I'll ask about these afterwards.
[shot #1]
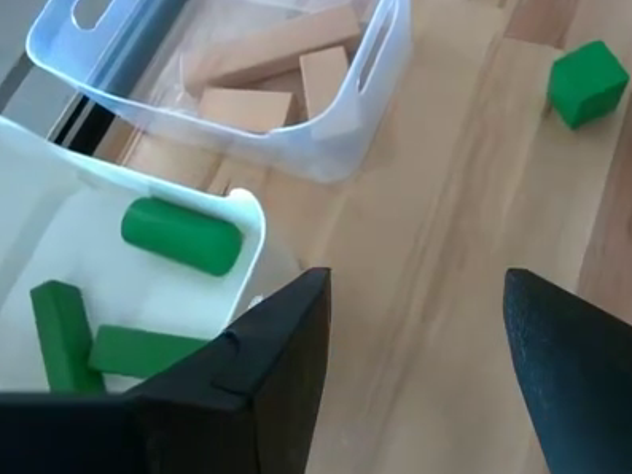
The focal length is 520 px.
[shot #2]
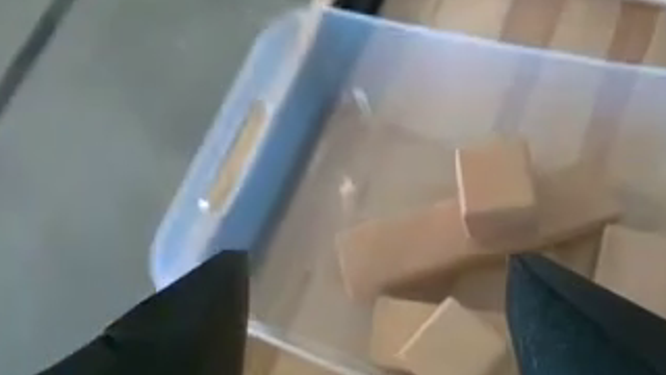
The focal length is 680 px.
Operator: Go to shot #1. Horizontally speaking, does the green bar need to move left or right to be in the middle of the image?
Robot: Right.
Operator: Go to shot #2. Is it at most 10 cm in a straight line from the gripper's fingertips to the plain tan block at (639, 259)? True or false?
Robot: False.
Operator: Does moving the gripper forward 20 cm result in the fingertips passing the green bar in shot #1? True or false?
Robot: True.
